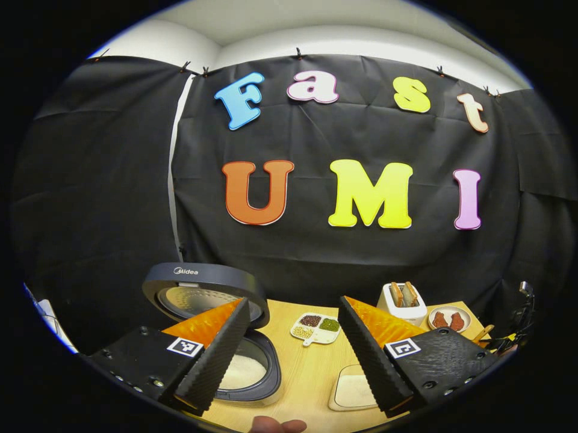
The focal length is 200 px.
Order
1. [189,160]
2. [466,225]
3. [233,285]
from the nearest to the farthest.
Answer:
[233,285]
[466,225]
[189,160]

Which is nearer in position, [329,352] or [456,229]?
[329,352]

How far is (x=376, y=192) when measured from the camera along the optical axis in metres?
0.671

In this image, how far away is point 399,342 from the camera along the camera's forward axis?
0.197 feet

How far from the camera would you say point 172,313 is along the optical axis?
27.7cm

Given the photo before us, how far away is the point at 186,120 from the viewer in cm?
77.3

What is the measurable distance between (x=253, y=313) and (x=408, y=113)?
95.2 cm

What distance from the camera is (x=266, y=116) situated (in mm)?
737

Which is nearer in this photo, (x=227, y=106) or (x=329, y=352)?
(x=329, y=352)

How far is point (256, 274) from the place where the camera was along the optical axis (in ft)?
2.584

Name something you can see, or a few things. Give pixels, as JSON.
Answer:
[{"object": "open rice cooker", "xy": [247, 368]}, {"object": "rice container", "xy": [352, 390]}]

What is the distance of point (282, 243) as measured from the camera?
761 mm

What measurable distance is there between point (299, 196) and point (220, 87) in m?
0.794

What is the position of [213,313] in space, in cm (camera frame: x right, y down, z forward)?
(-5.4, 7.7, 11.1)

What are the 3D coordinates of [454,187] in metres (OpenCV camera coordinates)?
(0.680, -0.143, 0.566)

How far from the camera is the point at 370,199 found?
0.679m

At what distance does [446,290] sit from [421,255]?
0.252m

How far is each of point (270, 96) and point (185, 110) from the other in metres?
0.465
